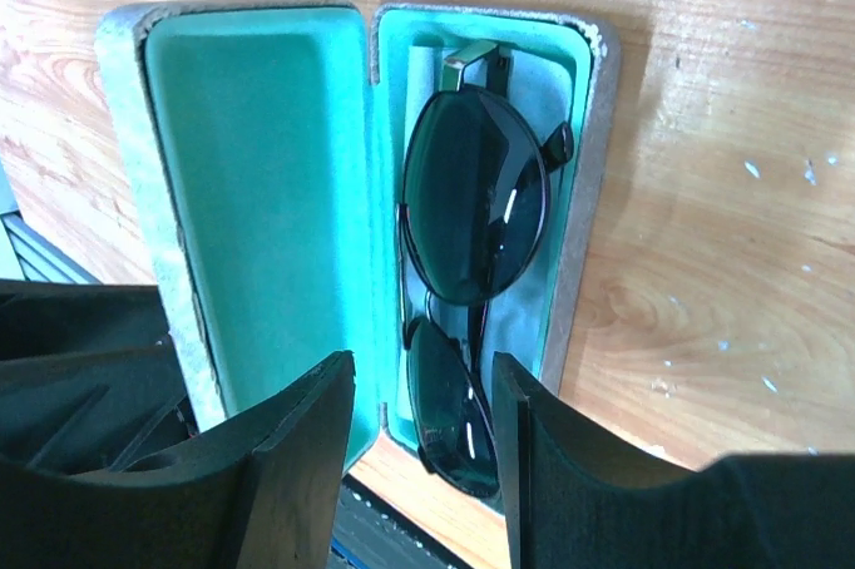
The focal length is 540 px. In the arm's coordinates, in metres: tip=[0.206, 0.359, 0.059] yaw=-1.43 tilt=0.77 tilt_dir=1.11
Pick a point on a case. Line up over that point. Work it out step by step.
Case: pixel (265, 99)
Going straight down, the gripper lands at: (480, 328)
Offset right in the picture ≈ -0.045 m
Offset up in the picture ≈ 0.067 m
Picture right, in the arm's axes = (cos(yaw), sin(yaw)) = (cos(-1.43), sin(-1.43)) = (0.140, -0.990)
Picture up, in the arm's axes = (-sin(yaw), cos(yaw)) = (0.990, 0.140)
Move = offset right × picture right + offset up × picture up = -0.045 × (0.140, -0.990) + 0.067 × (0.990, 0.140) = (0.060, 0.054) m
New position = tip + move = (0.206, 0.359) + (0.060, 0.054) = (0.266, 0.413) m
Distance to move = √(0.060² + 0.054²) = 0.081 m
Lined up to begin with (within 0.02 m)? 0.081 ≥ 0.02, so no
